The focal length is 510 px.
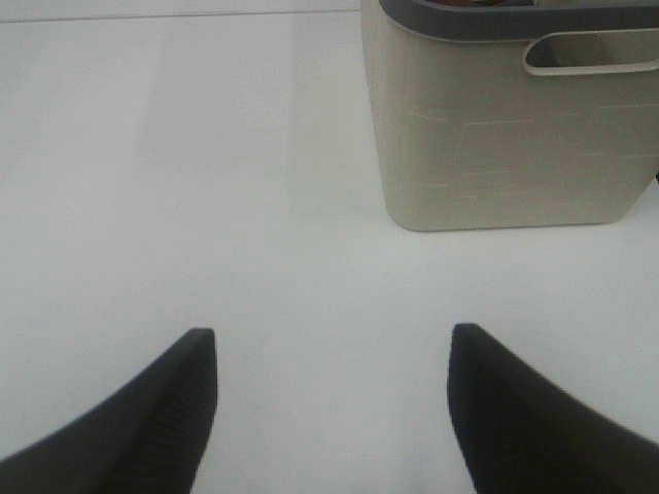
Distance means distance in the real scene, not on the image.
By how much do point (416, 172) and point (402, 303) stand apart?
4.12 inches

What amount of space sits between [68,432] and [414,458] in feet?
1.00

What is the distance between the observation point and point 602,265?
43.3cm

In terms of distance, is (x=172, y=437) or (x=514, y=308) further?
(x=514, y=308)

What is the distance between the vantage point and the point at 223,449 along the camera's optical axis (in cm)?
34.4

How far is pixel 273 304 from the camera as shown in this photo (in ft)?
1.36

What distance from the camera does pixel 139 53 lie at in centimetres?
64.2

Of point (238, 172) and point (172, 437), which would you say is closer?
point (172, 437)

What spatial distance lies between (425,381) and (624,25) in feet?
0.84

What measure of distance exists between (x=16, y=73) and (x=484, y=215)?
0.56 meters

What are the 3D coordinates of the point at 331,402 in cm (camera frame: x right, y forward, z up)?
(0.1, 36.3, -12.2)

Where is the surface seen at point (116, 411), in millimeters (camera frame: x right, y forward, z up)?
(-33, 81, -29)

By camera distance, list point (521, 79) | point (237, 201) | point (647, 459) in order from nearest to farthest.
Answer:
point (647, 459), point (521, 79), point (237, 201)

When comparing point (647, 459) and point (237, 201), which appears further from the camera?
point (237, 201)

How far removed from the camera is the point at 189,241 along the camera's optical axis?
0.46 metres

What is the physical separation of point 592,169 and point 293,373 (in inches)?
10.63

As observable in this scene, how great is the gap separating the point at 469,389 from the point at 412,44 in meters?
0.25

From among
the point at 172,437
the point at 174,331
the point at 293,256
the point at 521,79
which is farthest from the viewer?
the point at 293,256

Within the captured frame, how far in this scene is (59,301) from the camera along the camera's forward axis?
0.42 meters

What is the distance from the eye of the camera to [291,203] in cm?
48.2

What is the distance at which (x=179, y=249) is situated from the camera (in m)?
0.45

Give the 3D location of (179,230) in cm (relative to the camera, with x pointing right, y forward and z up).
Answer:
(-13.5, 46.3, -0.1)

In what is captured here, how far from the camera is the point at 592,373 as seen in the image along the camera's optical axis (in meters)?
0.37
